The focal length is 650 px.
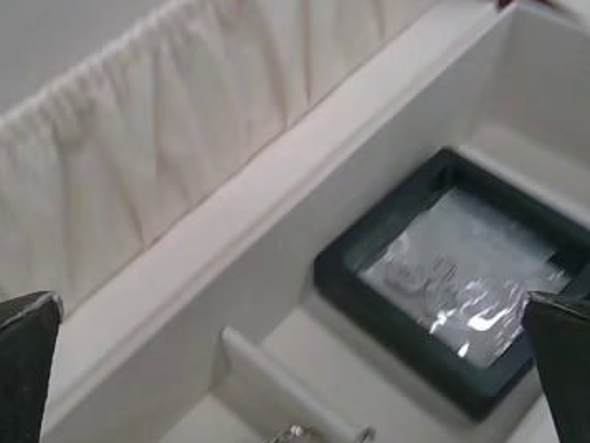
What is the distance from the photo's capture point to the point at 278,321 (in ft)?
0.718

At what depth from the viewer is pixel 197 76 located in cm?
17.9

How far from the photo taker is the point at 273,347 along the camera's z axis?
21.7 cm

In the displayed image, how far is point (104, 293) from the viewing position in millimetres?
185

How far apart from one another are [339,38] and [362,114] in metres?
0.026

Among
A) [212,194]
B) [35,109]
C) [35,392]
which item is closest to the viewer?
[35,392]

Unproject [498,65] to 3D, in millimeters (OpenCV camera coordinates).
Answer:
(74, -57, 249)

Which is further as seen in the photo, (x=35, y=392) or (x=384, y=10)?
(x=384, y=10)

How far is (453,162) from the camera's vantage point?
9.47 inches

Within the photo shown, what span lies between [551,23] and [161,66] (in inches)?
5.40

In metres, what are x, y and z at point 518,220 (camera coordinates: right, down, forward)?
(0.076, 0.000, 0.231)

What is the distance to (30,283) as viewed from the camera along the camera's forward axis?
6.54 inches

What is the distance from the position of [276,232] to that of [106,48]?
0.070 m

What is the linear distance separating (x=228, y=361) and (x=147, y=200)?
57mm

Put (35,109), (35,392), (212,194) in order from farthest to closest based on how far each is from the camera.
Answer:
(212,194)
(35,109)
(35,392)

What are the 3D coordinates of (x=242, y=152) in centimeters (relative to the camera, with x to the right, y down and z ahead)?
(-1.7, -2.1, 20.4)

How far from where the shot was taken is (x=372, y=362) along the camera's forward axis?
0.702ft

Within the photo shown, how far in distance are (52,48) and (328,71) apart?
3.88 inches

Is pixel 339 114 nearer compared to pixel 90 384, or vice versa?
pixel 90 384

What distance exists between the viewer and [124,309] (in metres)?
0.180

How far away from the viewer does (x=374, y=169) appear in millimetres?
219

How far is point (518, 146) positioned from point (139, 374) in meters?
0.171
